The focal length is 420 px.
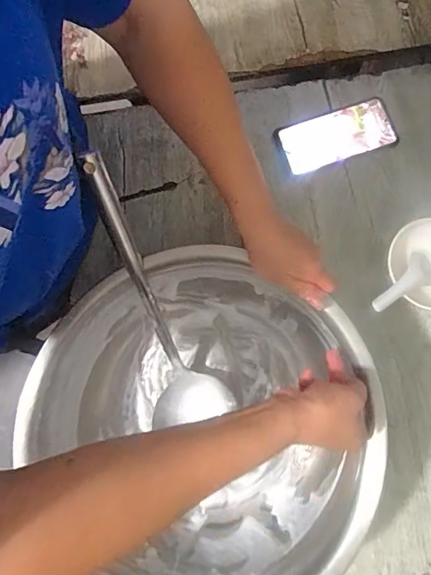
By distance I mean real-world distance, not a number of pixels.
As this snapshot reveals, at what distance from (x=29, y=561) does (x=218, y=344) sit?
30.9cm

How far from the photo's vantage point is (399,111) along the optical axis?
1.779 feet

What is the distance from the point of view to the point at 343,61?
1.834ft

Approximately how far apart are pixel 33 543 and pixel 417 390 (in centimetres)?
43.3

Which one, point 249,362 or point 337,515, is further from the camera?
point 249,362

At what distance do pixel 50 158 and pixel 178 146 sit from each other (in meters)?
0.336

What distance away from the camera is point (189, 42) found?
325 millimetres

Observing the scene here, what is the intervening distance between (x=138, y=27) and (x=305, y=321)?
36.8cm

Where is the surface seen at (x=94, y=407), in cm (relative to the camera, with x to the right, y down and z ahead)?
(-13.4, 12.9, 54.9)

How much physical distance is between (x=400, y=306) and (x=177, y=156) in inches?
14.33

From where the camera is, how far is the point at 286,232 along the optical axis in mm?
429

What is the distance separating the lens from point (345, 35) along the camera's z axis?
556 mm

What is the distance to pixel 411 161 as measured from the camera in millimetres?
538

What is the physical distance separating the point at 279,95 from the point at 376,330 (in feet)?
1.156

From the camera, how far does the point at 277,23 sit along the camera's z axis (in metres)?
0.560

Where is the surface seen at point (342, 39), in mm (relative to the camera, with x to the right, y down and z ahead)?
(190, -370, 557)

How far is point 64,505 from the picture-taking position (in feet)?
1.028

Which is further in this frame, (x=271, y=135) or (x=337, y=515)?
(x=271, y=135)

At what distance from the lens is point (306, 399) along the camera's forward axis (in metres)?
0.390

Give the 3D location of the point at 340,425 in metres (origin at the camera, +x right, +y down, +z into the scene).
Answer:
(0.115, 0.118, 0.397)

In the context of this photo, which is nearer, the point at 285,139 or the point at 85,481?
the point at 85,481

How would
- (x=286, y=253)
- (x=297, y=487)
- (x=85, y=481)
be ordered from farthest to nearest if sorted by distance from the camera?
(x=297, y=487), (x=286, y=253), (x=85, y=481)

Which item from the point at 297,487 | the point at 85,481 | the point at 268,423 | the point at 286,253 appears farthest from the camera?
the point at 297,487
